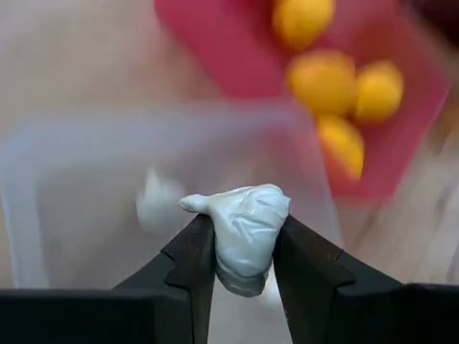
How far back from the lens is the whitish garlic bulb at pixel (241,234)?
Roughly 3.5 inches from the viewpoint.

